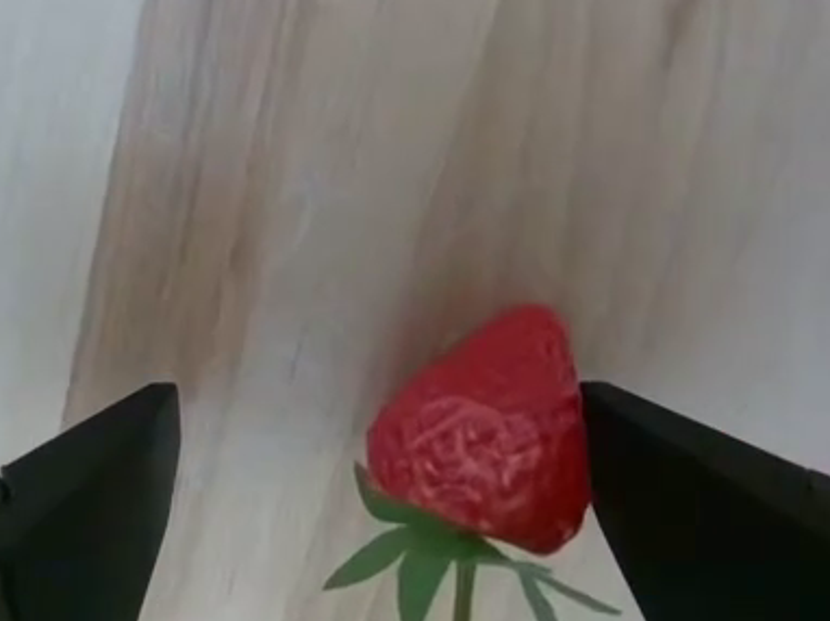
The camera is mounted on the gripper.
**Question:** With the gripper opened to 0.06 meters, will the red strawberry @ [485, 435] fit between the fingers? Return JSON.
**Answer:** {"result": true}

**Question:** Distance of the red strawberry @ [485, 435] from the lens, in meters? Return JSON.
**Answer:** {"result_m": 0.090}

